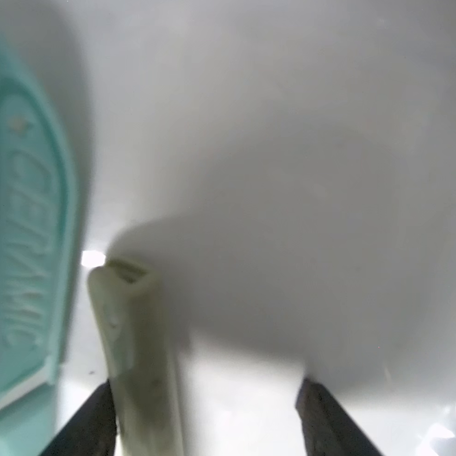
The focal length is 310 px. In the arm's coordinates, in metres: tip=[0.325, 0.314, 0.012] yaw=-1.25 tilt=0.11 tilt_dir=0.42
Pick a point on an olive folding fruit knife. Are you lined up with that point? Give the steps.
Olive folding fruit knife: at (141, 337)
Where the gripper would land: (217, 398)
Gap right in the image ~ -0.019 m
Gap up in the image ~ 0.029 m
Image right, in the arm's axes = (cos(yaw), sin(yaw)) = (cos(-1.25), sin(-1.25)) = (0.315, -0.949)
Image up, in the arm's axes = (-sin(yaw), cos(yaw)) = (0.949, 0.315)
Move = gap right * image right + gap up * image up = -0.019 * (0.315, -0.949) + 0.029 * (0.949, 0.315) = (0.022, 0.027) m
Goal = tip + move = (0.325, 0.314) + (0.022, 0.027) = (0.347, 0.341) m
Distance to move = sqrt(0.022**2 + 0.027**2) = 0.035 m
Lined up (within 0.02 m)? 0.035 >= 0.02, so no
